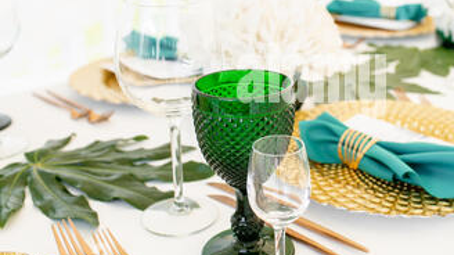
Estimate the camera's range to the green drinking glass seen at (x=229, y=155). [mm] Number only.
834
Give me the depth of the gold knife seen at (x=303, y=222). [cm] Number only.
91.7
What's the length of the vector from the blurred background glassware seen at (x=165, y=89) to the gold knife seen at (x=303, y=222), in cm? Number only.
19.2
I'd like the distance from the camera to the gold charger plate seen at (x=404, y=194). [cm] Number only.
94.8
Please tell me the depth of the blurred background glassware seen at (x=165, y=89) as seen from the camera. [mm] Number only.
900
